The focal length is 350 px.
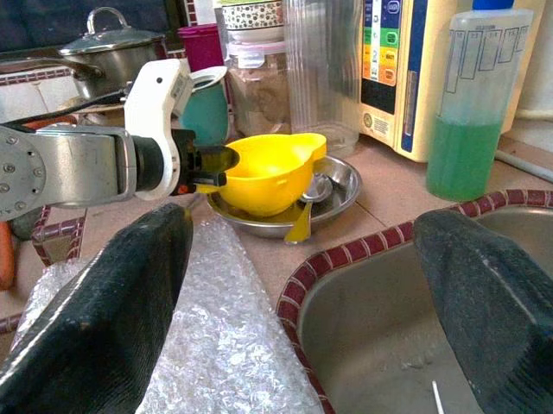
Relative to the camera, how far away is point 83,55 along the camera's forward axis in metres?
0.642

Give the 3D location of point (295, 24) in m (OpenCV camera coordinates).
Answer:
(0.022, -0.208, 0.407)

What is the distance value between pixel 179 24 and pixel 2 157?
0.779 metres

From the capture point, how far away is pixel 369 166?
435 mm

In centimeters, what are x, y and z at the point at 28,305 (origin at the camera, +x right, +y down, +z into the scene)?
(-19.8, 8.3, 27.6)

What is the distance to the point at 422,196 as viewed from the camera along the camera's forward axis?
369mm

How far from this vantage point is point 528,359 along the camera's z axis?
58 mm

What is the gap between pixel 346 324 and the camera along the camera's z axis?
1.099ft

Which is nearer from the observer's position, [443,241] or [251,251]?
[443,241]

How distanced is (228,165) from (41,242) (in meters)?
0.236

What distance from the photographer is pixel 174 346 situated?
0.221m

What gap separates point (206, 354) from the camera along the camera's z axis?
21.3cm

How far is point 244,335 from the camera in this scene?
8.67 inches

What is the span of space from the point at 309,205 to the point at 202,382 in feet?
0.575

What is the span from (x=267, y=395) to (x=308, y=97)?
355mm

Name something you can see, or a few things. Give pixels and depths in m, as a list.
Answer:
- shiny metal dish (336, 182): 0.383 m

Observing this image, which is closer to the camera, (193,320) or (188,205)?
(193,320)

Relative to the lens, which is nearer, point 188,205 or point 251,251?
point 251,251
